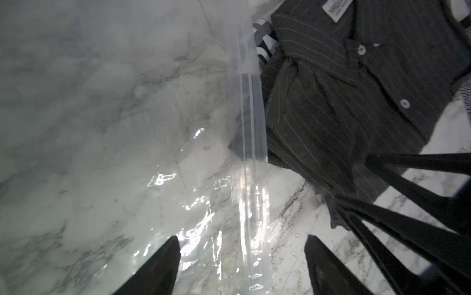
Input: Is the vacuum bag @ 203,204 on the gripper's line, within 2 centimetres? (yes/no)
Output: no
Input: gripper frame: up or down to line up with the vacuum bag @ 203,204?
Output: down
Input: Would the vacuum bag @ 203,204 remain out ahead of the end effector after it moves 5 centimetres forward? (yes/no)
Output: yes
